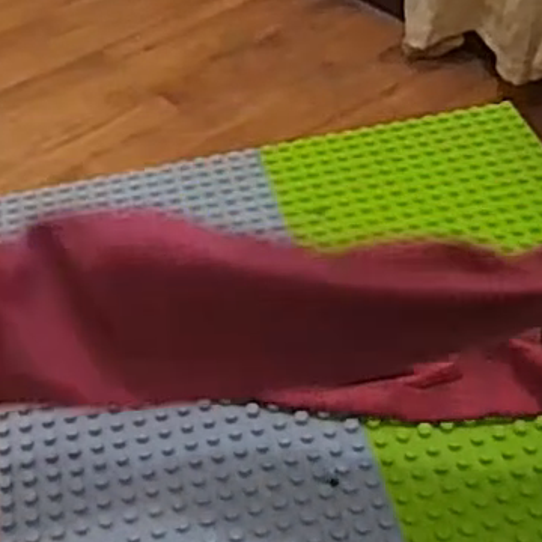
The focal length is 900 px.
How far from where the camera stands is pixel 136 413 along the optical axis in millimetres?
648

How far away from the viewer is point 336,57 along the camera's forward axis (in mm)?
1599

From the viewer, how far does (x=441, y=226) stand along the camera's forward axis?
0.762 m

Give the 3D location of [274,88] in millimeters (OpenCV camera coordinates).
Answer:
(7, -303, 1547)

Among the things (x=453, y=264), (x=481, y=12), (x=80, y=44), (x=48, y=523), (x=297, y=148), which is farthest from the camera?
(x=80, y=44)

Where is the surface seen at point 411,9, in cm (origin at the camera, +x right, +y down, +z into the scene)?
(22.3, -40.9, 146.8)

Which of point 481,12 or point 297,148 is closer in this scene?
point 297,148

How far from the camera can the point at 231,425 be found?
0.633 metres

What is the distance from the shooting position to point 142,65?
158.2cm

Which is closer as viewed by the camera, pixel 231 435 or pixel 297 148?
pixel 231 435

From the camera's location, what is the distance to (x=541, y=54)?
127.3cm

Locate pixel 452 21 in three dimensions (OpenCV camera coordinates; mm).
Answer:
(285, -388, 1457)

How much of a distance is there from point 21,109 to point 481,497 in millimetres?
1138

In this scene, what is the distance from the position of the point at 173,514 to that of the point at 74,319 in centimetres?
14.4

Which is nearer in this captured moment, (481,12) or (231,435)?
(231,435)

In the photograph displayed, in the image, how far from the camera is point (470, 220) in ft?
2.545

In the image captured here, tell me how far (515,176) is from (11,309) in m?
0.472

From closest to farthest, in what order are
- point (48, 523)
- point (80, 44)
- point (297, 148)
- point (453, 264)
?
1. point (453, 264)
2. point (48, 523)
3. point (297, 148)
4. point (80, 44)

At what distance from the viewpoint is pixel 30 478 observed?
606 mm

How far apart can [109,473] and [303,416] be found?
0.141 metres

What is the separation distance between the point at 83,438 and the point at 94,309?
0.125m

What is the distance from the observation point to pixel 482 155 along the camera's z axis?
0.834 meters

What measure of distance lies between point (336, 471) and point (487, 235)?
10.45 inches
